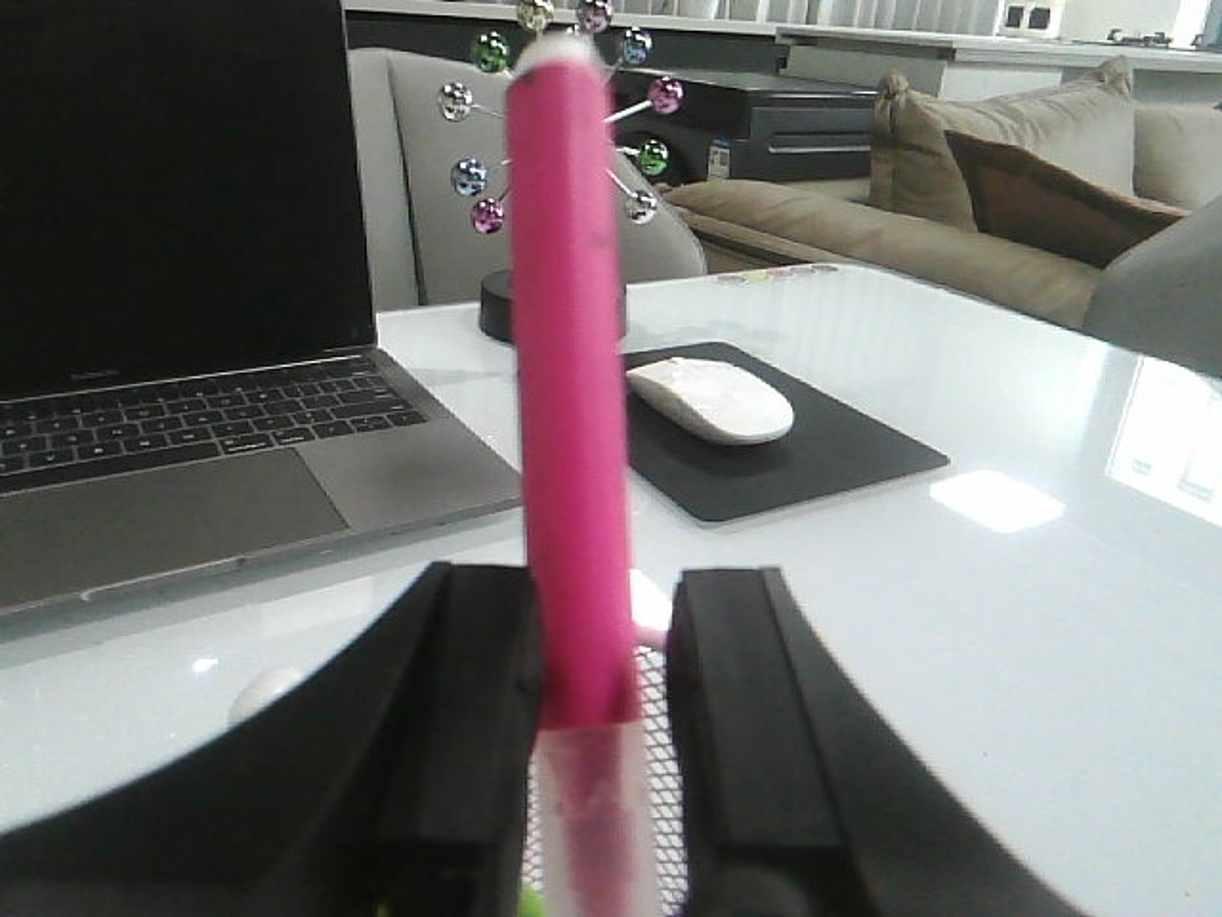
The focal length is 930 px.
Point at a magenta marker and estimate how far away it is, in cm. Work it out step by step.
Location: (566, 243)
Endpoints: (523, 480), (624, 474)
Size in pixels = sqrt((624 - 523)^2 + (480 - 474)^2) = 101 px
True size: about 1.2 cm
Distance = focal length * true size / size in pixels = 930 * 1.2 / 101 = 11.0 cm
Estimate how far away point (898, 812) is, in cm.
7.2
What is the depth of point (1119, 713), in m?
0.33
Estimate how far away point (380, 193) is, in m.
0.86
